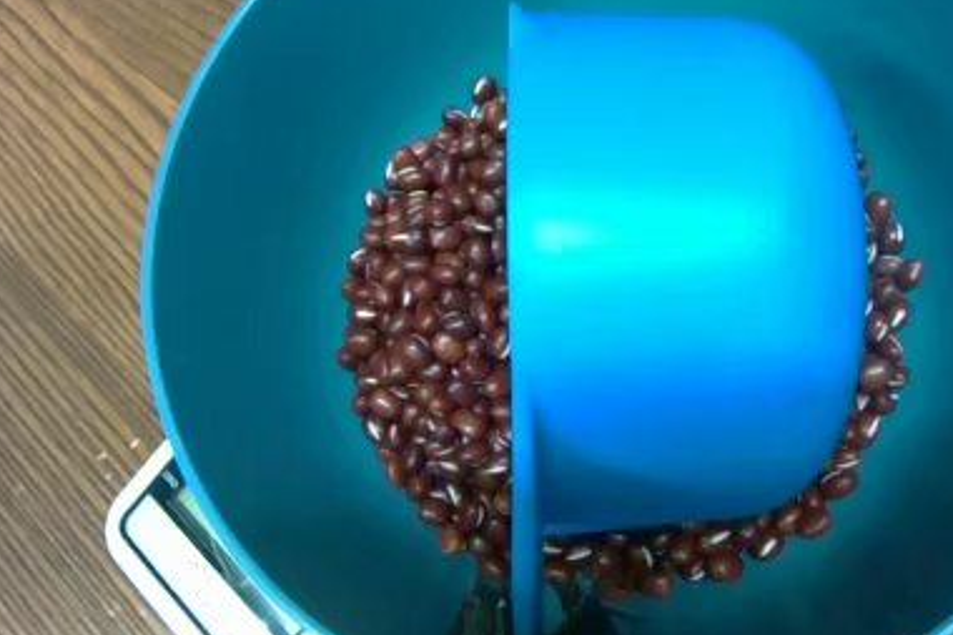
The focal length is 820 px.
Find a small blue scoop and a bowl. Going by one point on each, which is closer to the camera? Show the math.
Small blue scoop: at (688, 264), depth ≈ 9.9 cm
Bowl: at (926, 16), depth ≈ 15.7 cm
Comparison: 9.9 < 15.7
Closer to the camera: small blue scoop
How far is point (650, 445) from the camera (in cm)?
10.6
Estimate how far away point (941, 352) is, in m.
0.169
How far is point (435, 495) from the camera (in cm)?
18.0
